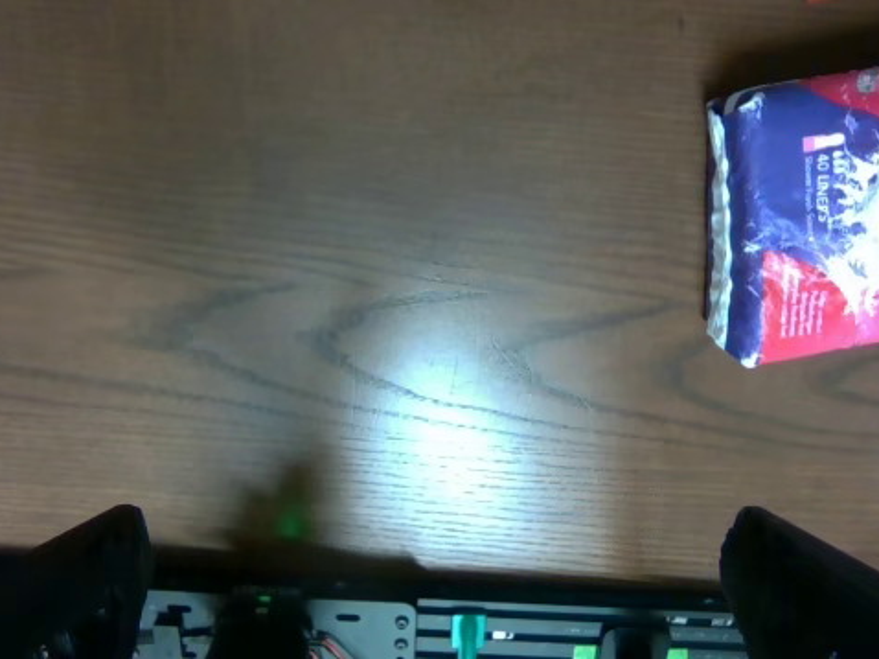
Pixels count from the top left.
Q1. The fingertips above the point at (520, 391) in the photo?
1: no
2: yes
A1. 1

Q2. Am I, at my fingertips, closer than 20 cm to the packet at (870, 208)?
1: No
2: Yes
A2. 1

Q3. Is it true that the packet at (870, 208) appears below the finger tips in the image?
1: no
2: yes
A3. 1

